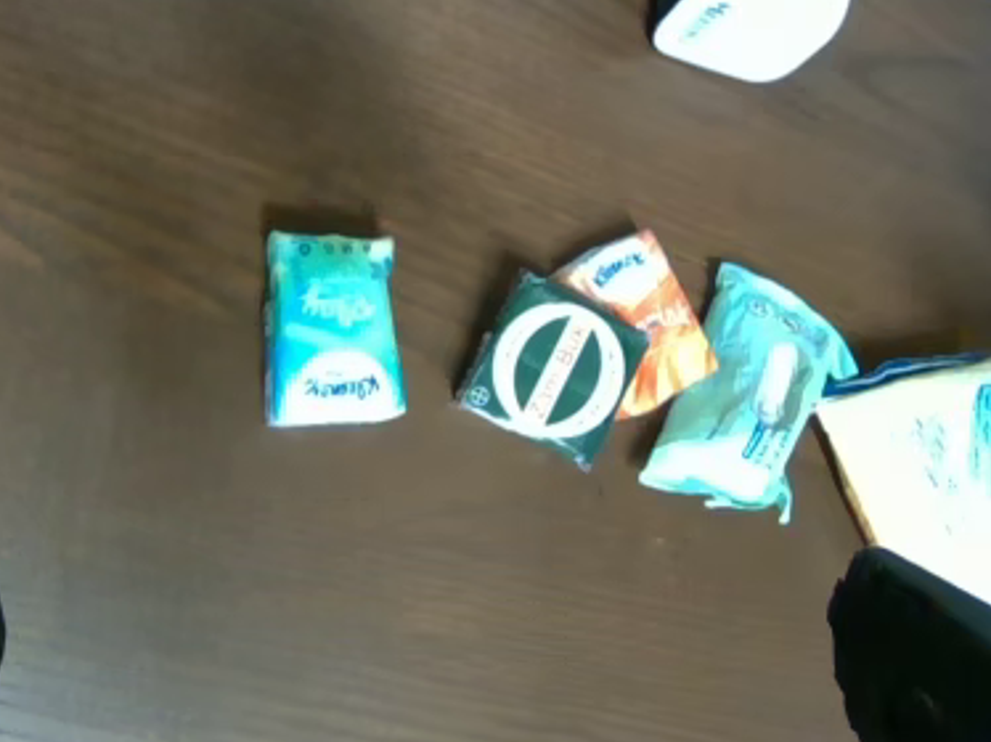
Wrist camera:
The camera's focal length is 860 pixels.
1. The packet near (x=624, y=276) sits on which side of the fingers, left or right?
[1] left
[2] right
[2]
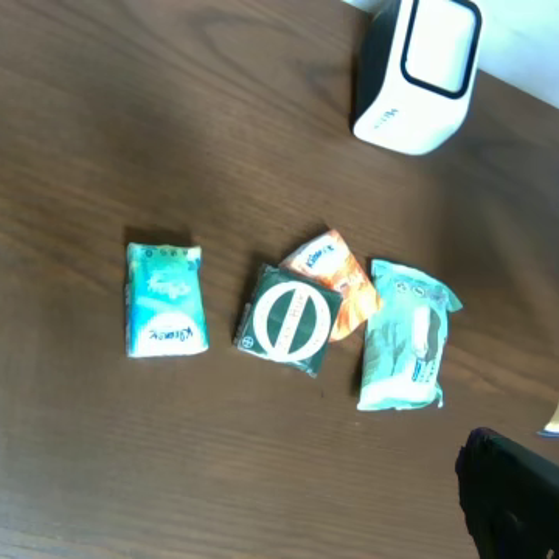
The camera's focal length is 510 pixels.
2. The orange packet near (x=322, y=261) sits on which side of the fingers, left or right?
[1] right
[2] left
[1]
